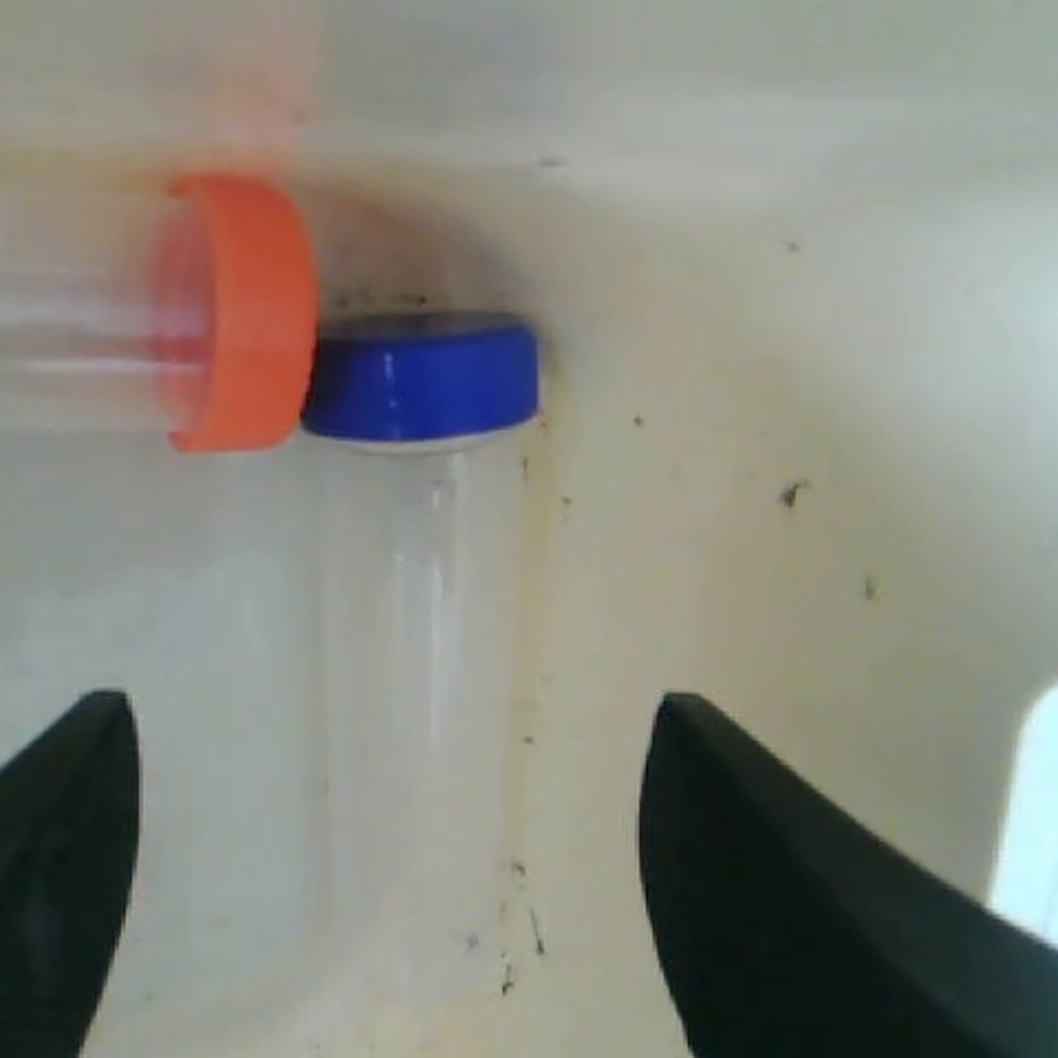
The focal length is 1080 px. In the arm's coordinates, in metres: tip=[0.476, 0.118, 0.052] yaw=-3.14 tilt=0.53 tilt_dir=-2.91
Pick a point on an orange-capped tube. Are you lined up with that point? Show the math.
Orange-capped tube: at (234, 307)
Where the gripper would land: (223, 616)
Error right in the picture: about -0.005 m
Error up in the picture: about 0.048 m
Picture right, in the arm's axes = (cos(yaw), sin(yaw)) = (cos(-3.14), sin(-3.14)) = (-1.000, -0.002)
Picture up, in the arm's axes = (-sin(yaw), cos(yaw)) = (0.002, -1.000)
Move = error right * picture right + error up * picture up = -0.005 * (-1.000, -0.002) + 0.048 * (0.002, -1.000) = (0.005, -0.048) m
Target = tip + move = (0.476, 0.118) + (0.005, -0.048) = (0.481, 0.070) m
Length of the move = sqrt(0.005^2 + (-0.048)^2) = 0.048 m
Lined up (within 0.02 m)? 0.048 >= 0.02, so no
